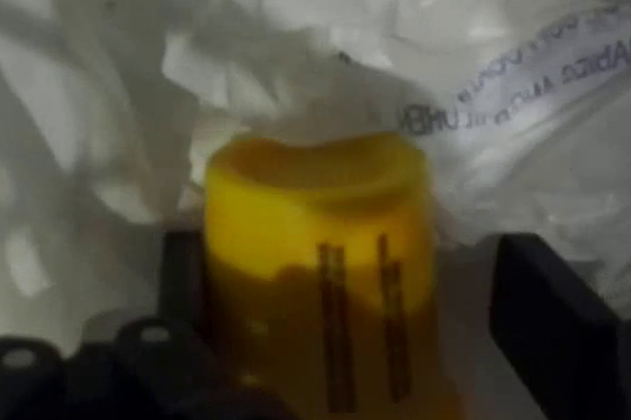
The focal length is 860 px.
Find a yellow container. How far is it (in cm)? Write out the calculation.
Location: (320, 210)
Edges: (209, 309), (433, 298)
Apparent span = sqrt((433 - 209)**2 + (309 - 298)**2) = 224 px
Real span ~ 3.5 cm
Depth = focal length * real span / apparent span = 860 * 3.5 / 224 = 13.4 cm
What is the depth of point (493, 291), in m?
0.17
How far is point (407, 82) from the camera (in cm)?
14.6
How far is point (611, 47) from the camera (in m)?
0.14
